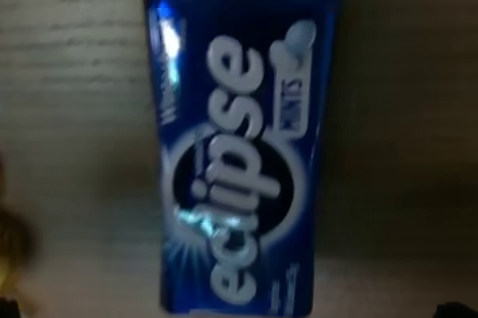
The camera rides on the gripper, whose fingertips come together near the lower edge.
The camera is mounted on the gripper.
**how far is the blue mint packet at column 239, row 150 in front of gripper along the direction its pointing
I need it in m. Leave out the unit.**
0.005

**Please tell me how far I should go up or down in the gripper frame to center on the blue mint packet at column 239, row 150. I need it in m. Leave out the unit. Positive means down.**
-0.036

